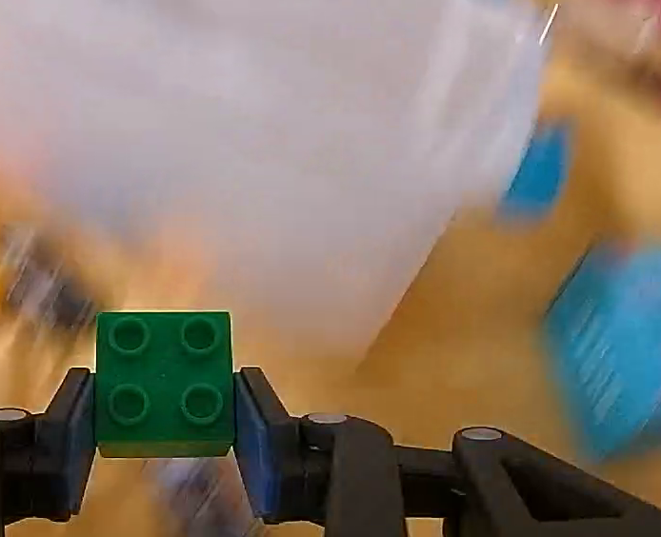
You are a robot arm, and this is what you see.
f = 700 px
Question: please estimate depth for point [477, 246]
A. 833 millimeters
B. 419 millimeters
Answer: B

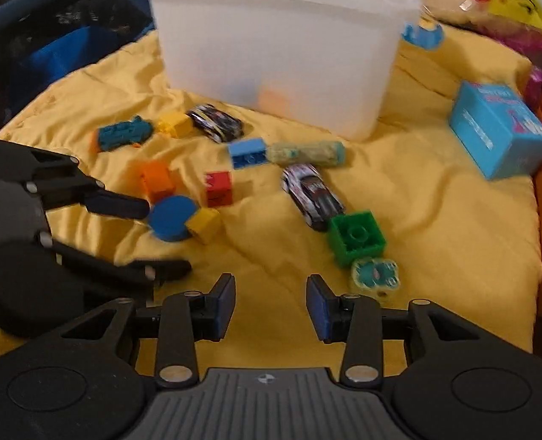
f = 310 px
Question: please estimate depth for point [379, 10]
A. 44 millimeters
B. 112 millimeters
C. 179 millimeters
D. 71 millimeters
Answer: C

